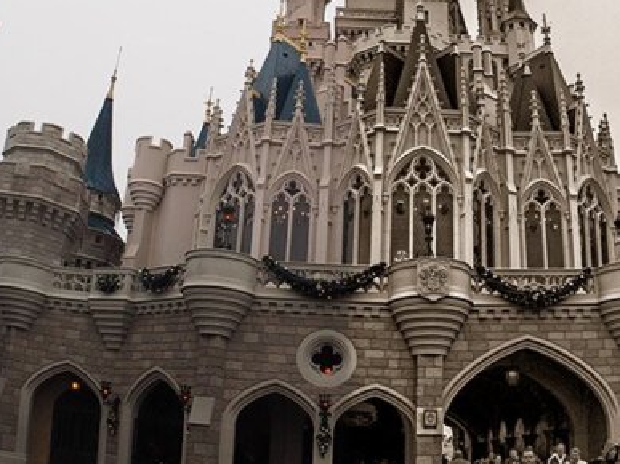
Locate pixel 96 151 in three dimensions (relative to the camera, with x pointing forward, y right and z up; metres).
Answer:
(39.62, -9.64, 3.82)

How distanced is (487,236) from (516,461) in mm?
18212

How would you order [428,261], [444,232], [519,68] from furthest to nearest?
1. [519,68]
2. [444,232]
3. [428,261]

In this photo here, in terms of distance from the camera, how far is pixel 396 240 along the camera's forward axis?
97.4ft

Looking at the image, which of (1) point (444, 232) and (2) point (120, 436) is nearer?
(2) point (120, 436)

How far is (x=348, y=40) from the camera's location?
42.0 metres

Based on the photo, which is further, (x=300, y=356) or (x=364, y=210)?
(x=364, y=210)

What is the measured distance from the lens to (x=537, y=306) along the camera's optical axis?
74.8 ft

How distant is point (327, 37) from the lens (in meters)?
45.5

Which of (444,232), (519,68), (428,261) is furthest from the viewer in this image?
(519,68)

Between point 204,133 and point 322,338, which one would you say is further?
point 204,133

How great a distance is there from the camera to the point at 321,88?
128ft

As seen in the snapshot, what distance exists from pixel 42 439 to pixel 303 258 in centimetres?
1004

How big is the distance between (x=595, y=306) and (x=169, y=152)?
1963 cm

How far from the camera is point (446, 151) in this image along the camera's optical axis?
98.5ft

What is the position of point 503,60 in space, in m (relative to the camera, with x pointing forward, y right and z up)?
(36.61, 8.61, 7.63)

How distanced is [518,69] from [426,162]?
28.8 feet

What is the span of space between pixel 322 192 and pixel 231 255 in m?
8.28

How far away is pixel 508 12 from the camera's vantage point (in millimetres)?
40881

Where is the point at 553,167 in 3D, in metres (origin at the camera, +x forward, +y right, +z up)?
(30.85, 9.02, 2.42)

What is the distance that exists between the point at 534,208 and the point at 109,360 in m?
15.6

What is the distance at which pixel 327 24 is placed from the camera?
155 ft

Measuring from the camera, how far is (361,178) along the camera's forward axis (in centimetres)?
3046
